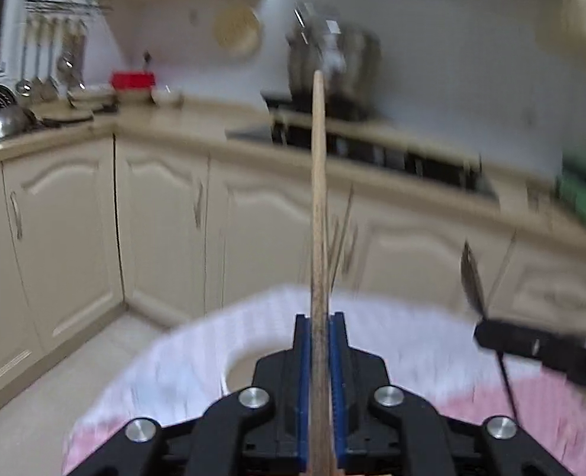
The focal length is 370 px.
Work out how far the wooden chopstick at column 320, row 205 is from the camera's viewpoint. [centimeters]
Approx. 14.5 cm.
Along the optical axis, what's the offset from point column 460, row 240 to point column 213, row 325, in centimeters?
Approx. -37.7 cm.
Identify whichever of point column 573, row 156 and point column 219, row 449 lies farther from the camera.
Point column 573, row 156.
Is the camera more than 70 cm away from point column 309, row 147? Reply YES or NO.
YES.
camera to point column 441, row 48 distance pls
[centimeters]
Approx. 112.3 cm.
